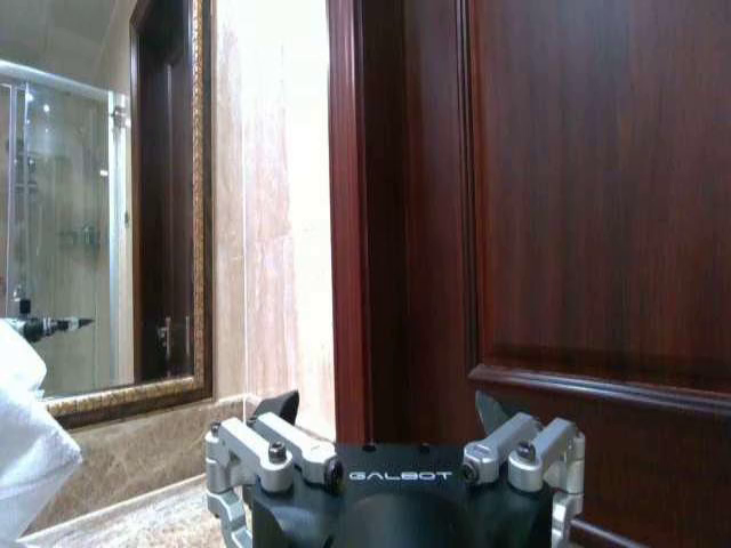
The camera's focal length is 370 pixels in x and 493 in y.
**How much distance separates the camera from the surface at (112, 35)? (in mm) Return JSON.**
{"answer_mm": 1559}

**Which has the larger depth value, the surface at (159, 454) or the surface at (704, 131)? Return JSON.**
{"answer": "surface at (159, 454)"}

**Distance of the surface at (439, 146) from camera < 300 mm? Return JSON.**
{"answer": false}

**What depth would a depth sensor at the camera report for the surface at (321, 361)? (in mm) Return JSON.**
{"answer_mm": 673}

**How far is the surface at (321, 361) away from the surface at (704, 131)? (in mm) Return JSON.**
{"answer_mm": 566}

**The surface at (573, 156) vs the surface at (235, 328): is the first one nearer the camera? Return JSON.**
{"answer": true}

